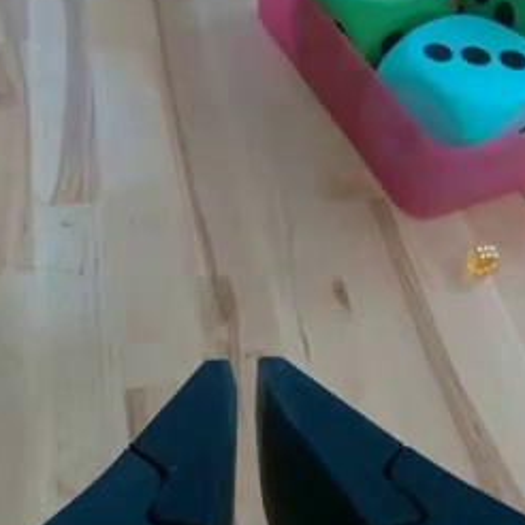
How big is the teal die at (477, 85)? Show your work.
Actual span ~ 8.0 cm
Edges: (427, 26), (517, 131)
Span in the image = sqrt((517 - 427)**2 + (131 - 26)**2) = 138 px
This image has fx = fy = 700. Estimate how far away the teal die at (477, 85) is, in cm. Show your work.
Distance from the camera = focal length * actual span / span in the image = 700 * 8.0 / 138 = 40.6 cm
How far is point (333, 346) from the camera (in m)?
0.377
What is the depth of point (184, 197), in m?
0.435
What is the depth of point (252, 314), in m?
0.387
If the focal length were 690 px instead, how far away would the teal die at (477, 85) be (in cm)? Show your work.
Distance from the camera = focal length * actual span / span in the image = 690 * 8.0 / 138 = 40.0 cm
